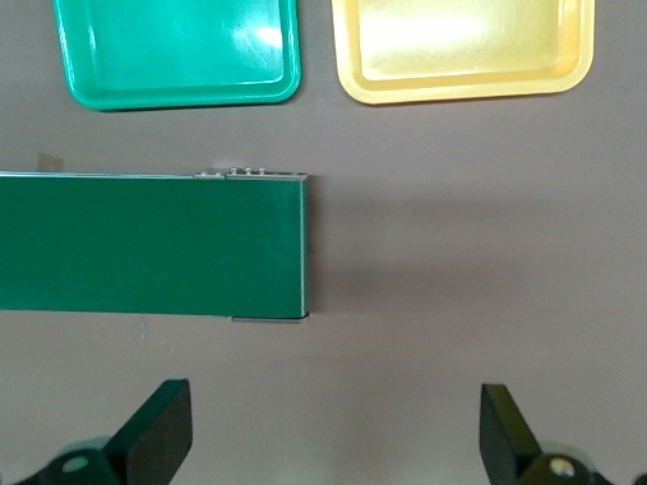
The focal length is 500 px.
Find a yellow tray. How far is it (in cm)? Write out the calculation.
Position in the image: (462, 1)
Edges: (333, 5), (592, 5)
Apparent size = 592 − 333 = 259 px
Actual size ≈ 26.5 cm
Depth = focal length × actual size ÷ apparent size = 500 × 26.5 ÷ 259 = 51.2 cm
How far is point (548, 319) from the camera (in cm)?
59.7
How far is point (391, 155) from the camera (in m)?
0.558
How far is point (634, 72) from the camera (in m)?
0.533
